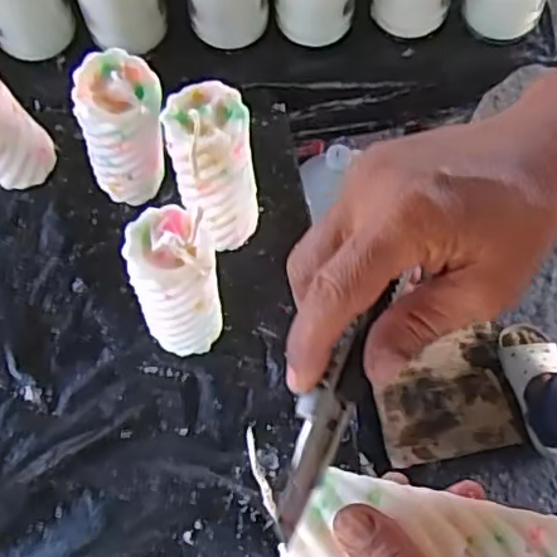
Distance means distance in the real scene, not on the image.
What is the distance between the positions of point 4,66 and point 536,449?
1.011 meters

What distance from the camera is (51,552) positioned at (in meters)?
0.477

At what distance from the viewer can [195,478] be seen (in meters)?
0.494

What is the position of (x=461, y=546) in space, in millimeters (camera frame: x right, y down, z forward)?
(75, 110, 273)

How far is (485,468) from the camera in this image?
1.195 meters

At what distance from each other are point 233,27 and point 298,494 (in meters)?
0.442

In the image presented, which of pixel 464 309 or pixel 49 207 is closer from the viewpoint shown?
pixel 464 309

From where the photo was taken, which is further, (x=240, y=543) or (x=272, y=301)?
(x=272, y=301)

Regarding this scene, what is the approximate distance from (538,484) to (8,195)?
3.252ft

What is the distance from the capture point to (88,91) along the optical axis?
45.1 centimetres

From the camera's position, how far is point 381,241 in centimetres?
25.1

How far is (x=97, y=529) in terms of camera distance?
486 millimetres

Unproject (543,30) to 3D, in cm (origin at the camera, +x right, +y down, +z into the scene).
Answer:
(22.9, -21.1, 61.5)

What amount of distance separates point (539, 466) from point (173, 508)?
0.894 meters

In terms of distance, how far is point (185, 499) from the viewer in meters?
0.490

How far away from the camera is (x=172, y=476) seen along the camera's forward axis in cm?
49.6

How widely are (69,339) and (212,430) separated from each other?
130mm

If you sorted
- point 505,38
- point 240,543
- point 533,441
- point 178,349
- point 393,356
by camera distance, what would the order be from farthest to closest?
point 533,441 → point 505,38 → point 178,349 → point 240,543 → point 393,356

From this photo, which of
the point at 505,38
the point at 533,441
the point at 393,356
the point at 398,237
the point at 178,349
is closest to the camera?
the point at 398,237

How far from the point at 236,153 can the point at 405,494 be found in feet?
0.822

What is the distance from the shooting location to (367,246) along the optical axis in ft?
0.832

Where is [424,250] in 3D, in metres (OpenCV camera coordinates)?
(0.053, -0.010, 0.256)

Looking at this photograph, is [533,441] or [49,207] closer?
[49,207]
